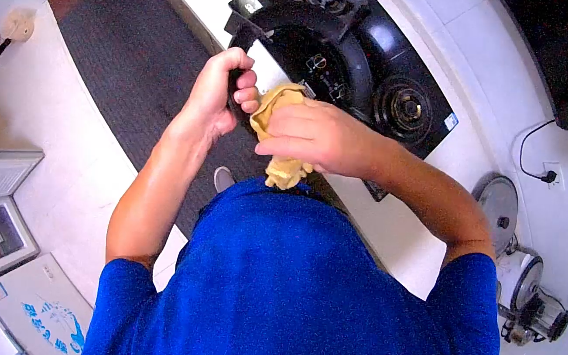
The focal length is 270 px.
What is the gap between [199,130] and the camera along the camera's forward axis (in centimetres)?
29.7

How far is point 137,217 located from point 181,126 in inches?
5.23

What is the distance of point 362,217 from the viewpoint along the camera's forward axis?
780 mm

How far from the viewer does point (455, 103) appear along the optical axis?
30.81 inches

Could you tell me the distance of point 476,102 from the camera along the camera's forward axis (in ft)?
2.358

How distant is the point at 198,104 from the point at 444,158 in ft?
2.664

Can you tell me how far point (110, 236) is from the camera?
31.0cm

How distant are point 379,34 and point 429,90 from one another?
244 mm

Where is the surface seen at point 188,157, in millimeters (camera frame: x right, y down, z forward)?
(-115, -24, 309)

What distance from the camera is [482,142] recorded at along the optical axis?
0.795m

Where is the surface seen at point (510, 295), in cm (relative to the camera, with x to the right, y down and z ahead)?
(93.3, 50.6, 72.2)

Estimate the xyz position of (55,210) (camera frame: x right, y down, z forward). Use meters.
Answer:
(-1.675, 0.282, 1.428)

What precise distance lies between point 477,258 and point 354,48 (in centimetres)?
62.7

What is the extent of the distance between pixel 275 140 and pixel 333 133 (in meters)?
0.062

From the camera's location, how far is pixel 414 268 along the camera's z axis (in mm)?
801

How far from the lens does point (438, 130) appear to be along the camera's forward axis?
2.530 feet

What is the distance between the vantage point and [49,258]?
1368mm
